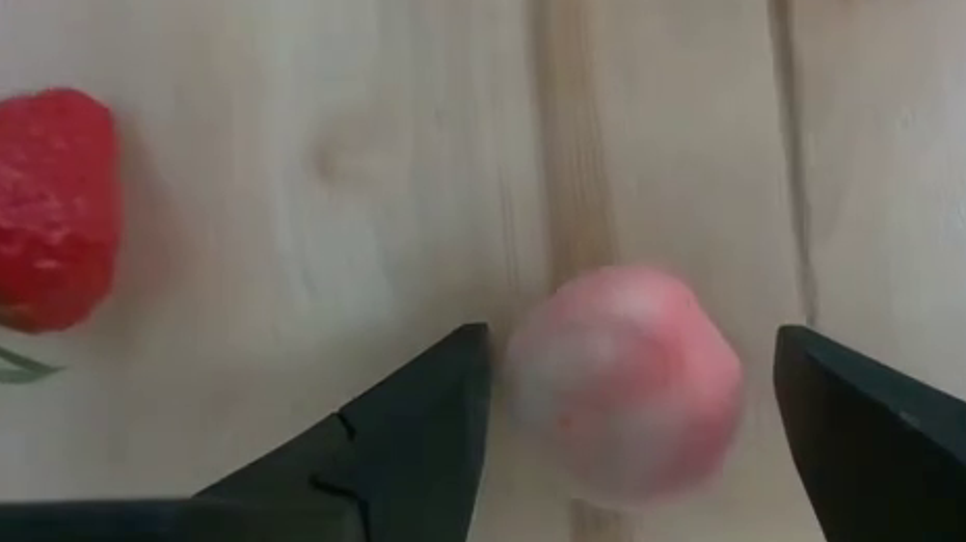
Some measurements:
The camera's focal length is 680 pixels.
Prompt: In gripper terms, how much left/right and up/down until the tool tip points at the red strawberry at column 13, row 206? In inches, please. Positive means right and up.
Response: -3.3, +1.2

